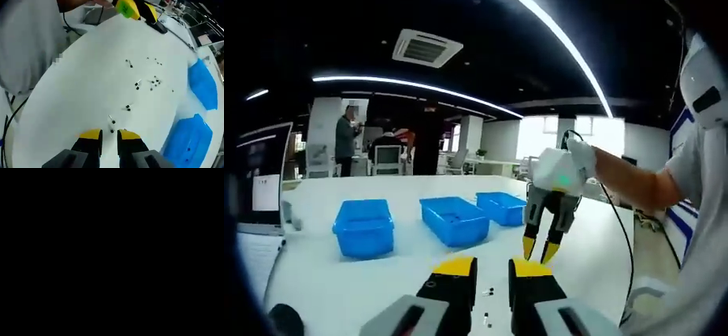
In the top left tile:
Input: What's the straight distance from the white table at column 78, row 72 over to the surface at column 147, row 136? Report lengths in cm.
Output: Straight line: 18.3 centimetres.
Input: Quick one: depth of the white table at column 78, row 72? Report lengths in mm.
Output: Roughly 165 millimetres.
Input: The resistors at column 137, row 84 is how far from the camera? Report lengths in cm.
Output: Roughly 16.6 centimetres.
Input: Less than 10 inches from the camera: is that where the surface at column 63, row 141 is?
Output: yes
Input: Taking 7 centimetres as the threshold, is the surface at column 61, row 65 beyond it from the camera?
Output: yes
